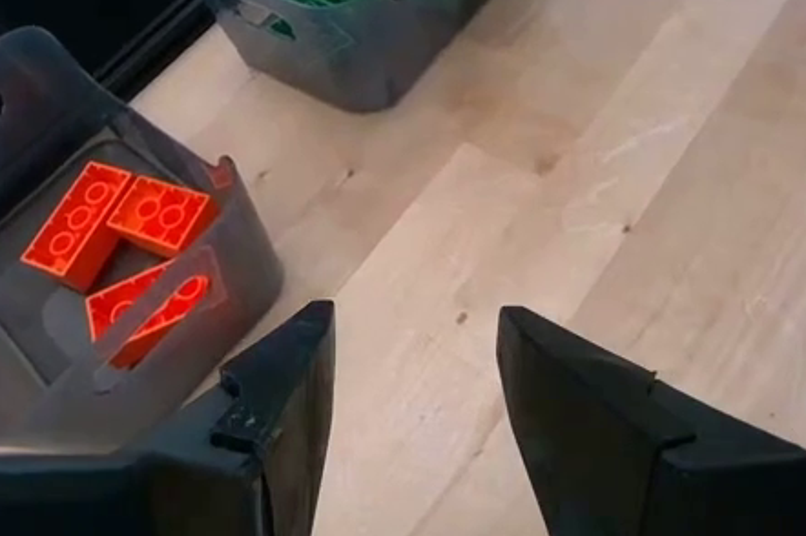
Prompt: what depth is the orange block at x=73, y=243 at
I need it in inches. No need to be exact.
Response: 12 inches or so.

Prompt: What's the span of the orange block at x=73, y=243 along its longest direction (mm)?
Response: It comes to about 63 millimeters.

